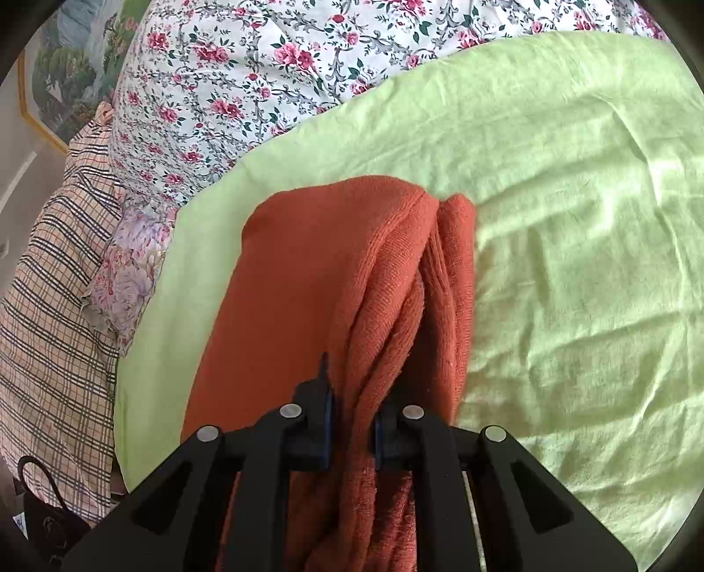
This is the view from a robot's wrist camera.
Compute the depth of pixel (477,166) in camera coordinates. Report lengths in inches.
I'd estimate 5.6 in.
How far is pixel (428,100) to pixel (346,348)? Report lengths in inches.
It's about 8.7 in.
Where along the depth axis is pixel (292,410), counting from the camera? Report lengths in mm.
Around 78 mm.
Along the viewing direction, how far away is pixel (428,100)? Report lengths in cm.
That's 18.8 cm.
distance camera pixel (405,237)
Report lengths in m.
I'd estimate 0.101 m.
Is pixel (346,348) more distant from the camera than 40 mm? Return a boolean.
True
